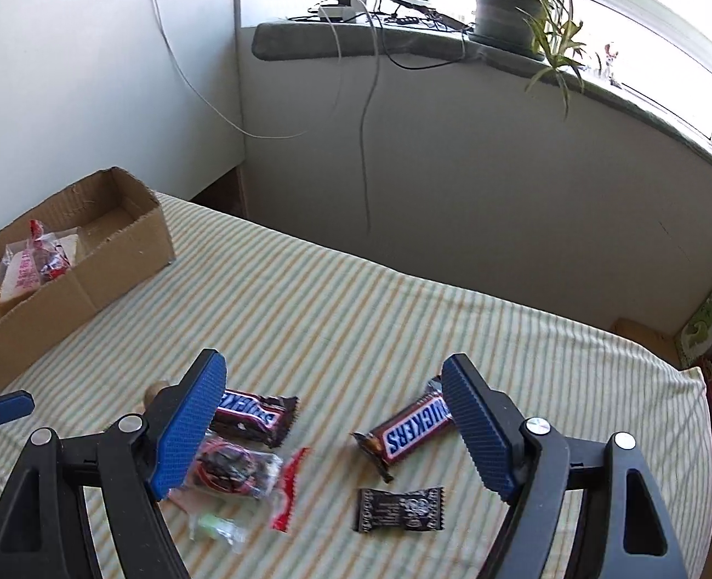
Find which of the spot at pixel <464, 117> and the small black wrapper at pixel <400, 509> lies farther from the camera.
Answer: The spot at pixel <464, 117> is the farther one.
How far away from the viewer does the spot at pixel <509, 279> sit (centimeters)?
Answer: About 64.8cm from the camera.
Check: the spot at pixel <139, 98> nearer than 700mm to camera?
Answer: yes
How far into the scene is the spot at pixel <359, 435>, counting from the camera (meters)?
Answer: Maybe 0.191m.
